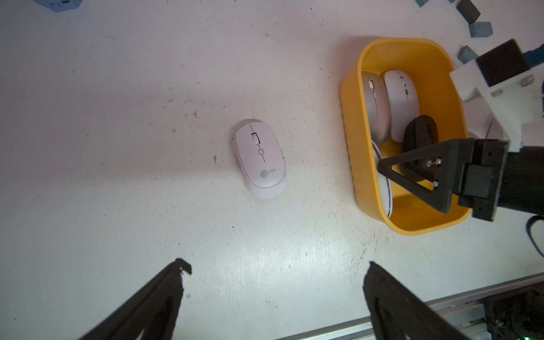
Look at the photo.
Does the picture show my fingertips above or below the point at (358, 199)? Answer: below
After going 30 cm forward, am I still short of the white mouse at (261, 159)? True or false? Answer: false
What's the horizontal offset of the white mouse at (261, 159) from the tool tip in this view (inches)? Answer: left: 0.5
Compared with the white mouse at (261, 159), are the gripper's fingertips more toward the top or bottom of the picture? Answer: bottom
